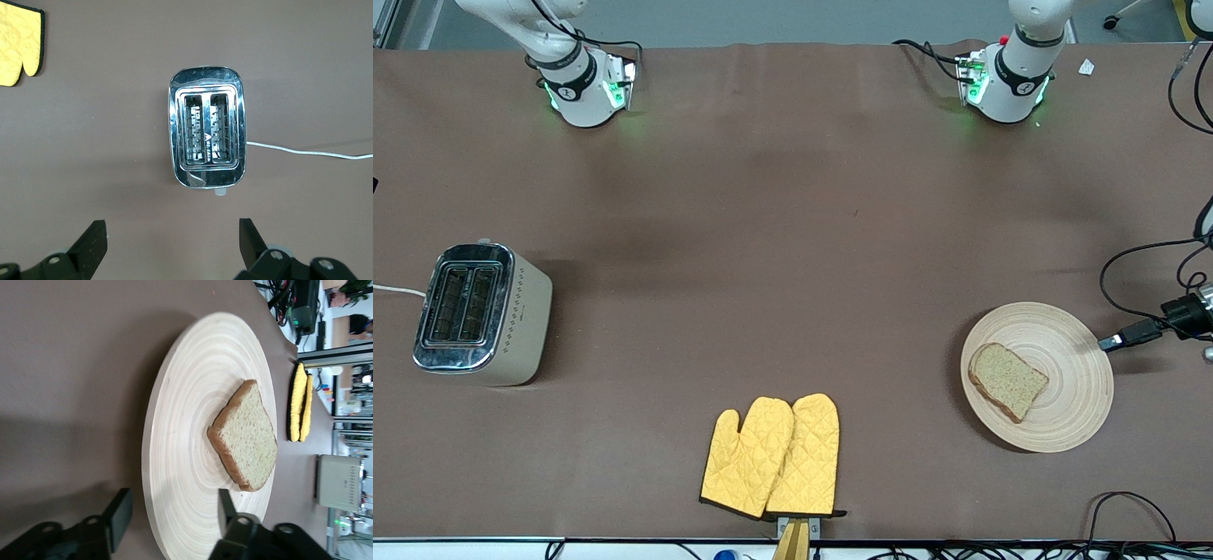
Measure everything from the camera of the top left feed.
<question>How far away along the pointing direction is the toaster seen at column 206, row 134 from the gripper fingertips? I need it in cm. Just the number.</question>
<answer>29.8</answer>
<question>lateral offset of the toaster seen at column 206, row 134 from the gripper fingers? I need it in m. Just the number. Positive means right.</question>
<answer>0.051</answer>
